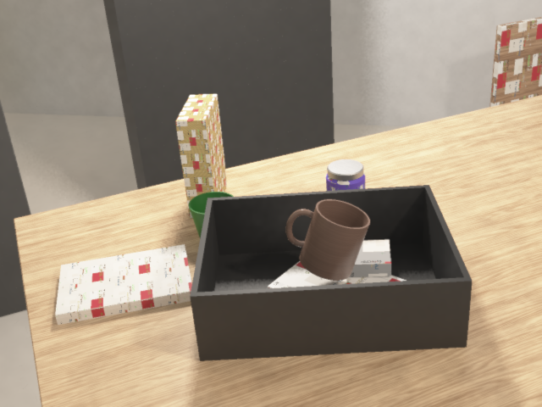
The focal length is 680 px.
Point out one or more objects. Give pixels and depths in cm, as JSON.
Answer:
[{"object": "box", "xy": [373, 259], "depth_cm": 115.6}, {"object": "mug", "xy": [330, 239], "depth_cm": 106.3}, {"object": "book", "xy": [123, 284], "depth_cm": 118.9}]

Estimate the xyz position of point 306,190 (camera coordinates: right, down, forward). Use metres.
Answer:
(0.077, -0.029, 1.497)

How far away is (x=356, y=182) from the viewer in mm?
1297

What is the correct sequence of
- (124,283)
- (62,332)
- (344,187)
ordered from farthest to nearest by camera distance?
(344,187) → (124,283) → (62,332)

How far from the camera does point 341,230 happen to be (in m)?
1.052

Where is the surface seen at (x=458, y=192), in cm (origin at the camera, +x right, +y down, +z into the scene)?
(39.7, -2.4, 144.2)

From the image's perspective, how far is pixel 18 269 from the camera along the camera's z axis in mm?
2297

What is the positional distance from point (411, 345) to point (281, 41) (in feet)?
5.638

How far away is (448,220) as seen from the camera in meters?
1.343

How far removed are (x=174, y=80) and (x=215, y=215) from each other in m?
1.292

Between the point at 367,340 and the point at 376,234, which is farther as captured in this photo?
the point at 376,234

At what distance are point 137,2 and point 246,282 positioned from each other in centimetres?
139.7

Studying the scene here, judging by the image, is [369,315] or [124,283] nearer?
[369,315]

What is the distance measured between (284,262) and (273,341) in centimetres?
25.5

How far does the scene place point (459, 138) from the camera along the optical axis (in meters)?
1.684

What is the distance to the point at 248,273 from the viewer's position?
48.11 inches

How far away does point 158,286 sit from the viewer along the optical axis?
1.177 metres

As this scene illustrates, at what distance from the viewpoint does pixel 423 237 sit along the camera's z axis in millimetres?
1264
